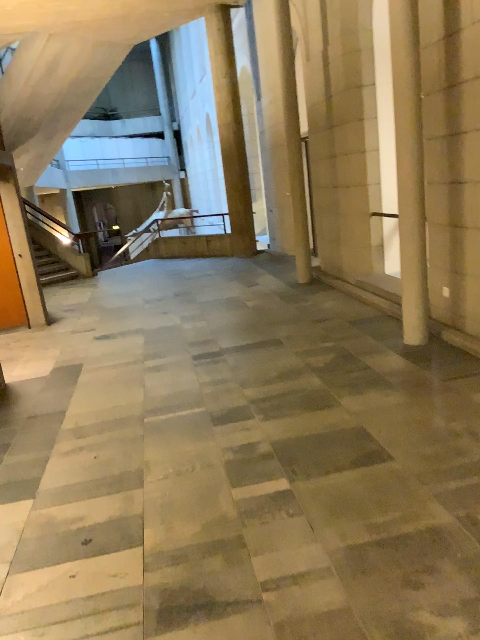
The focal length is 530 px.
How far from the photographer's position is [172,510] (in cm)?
266

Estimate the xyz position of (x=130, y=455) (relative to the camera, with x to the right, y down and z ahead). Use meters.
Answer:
(-0.68, 0.88, 3.30)

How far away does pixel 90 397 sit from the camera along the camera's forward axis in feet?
14.2

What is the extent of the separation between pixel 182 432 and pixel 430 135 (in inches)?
126

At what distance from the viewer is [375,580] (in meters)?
2.05

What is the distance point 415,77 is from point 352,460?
2966 mm

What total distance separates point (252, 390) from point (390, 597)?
2.24 metres

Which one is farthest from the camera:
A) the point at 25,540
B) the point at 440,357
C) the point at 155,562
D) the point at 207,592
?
the point at 440,357

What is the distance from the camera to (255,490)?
275cm

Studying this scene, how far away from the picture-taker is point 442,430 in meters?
3.13

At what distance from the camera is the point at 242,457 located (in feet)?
10.2

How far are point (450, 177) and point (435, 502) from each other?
10.3 feet

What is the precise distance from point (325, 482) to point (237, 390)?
1.50m

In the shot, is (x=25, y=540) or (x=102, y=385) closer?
(x=25, y=540)

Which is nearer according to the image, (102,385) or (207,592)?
(207,592)

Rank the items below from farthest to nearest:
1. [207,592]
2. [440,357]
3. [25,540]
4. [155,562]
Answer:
[440,357]
[25,540]
[155,562]
[207,592]

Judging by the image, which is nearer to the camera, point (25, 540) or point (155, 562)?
point (155, 562)

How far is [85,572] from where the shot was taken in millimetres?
2287

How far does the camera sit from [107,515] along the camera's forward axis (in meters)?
2.69

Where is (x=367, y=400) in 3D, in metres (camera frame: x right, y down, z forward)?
(0.89, 0.60, 3.67)

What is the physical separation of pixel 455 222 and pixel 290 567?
3.57 metres

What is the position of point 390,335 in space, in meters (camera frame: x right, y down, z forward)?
(1.42, 0.21, 4.99)

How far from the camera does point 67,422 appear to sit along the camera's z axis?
391 centimetres
